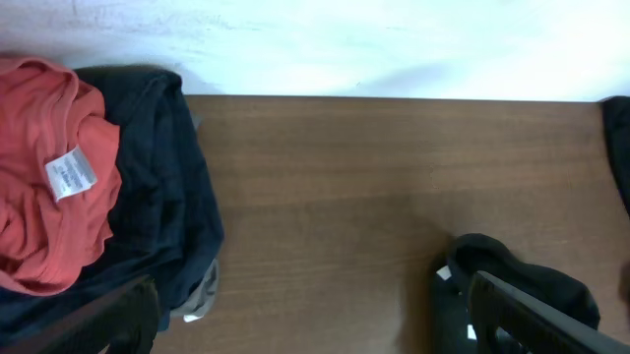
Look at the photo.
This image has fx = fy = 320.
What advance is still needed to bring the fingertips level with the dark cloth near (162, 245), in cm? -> approximately 17 cm
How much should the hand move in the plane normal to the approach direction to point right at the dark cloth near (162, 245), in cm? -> 14 cm to the left and 11 cm down
